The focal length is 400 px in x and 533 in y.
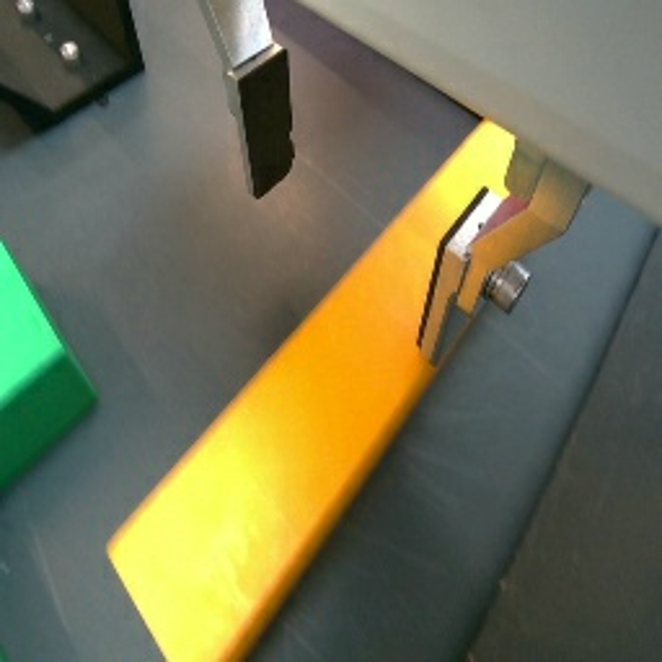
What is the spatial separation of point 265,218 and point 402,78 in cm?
12.5

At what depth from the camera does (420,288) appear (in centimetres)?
14.4

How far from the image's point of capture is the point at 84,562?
136 millimetres

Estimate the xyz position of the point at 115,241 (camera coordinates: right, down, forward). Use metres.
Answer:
(-0.100, -0.032, 0.192)

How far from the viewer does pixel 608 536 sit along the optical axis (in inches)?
4.94

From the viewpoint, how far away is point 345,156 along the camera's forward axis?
0.22 metres

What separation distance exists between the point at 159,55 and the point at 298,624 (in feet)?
0.84

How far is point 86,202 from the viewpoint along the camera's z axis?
0.20 m

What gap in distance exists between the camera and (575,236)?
0.688 ft

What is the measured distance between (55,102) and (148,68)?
0.181 feet

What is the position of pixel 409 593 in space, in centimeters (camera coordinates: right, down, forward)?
(3.0, 6.8, 13.8)

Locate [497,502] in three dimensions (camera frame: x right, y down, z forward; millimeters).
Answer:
(66, 49, 152)

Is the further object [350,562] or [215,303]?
[215,303]

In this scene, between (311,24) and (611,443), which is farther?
(311,24)

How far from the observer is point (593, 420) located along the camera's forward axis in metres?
0.15

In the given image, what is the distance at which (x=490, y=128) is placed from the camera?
184mm

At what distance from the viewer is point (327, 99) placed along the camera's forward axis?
24.4 cm

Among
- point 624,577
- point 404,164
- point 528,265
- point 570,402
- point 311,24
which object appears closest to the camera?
point 624,577

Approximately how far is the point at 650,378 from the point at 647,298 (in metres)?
0.04

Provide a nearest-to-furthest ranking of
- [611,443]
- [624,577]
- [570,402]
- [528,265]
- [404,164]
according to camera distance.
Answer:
[624,577]
[611,443]
[570,402]
[528,265]
[404,164]

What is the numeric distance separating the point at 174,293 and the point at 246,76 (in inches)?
3.32

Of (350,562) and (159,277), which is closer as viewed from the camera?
(350,562)

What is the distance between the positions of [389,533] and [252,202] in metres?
0.14
